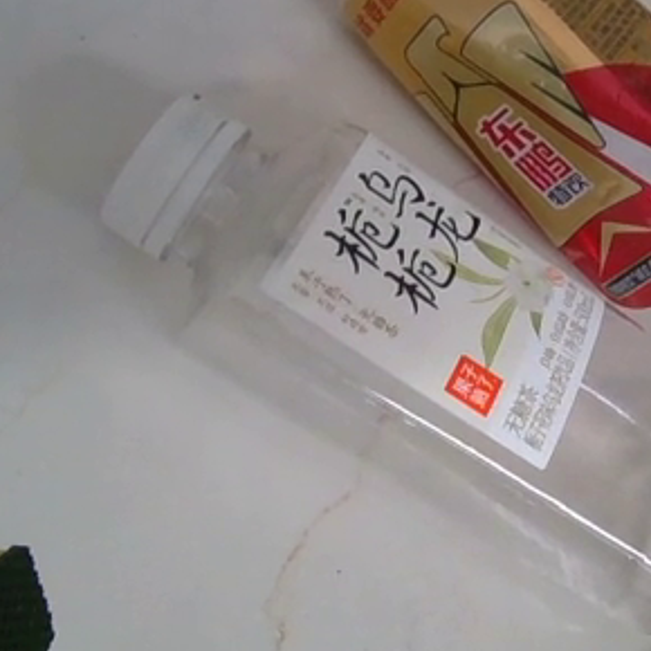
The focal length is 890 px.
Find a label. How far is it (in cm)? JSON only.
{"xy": [405, 274], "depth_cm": 21.6}
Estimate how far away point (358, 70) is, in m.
0.29
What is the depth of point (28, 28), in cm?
24.2
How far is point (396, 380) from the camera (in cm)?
20.7
